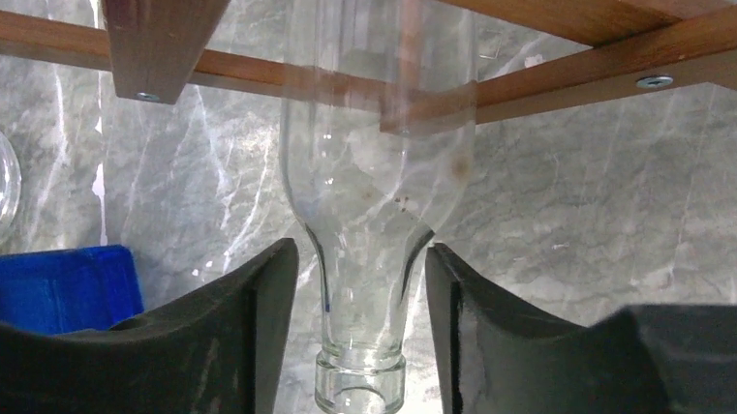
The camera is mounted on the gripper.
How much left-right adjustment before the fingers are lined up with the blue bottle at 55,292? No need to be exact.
Left: 15 cm
